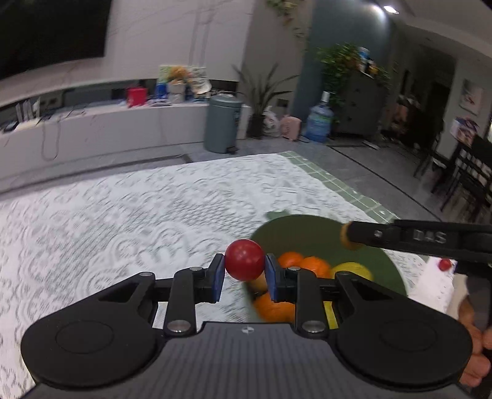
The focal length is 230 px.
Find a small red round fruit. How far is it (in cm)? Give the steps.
Pixel: (245, 258)
Opposite edges: (244, 281), (245, 239)
Size in pixels = √((245 − 244)² + (281 − 239)²) = 42 px
Real size ≈ 2.7 cm
Depth = focal length × real size / size in pixels = 230 × 2.7 / 42 = 14.8 cm
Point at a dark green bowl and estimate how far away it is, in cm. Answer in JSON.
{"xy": [307, 229], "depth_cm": 30.2}
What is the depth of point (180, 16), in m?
1.27
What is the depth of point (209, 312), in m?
0.24
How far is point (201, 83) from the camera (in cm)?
167.5
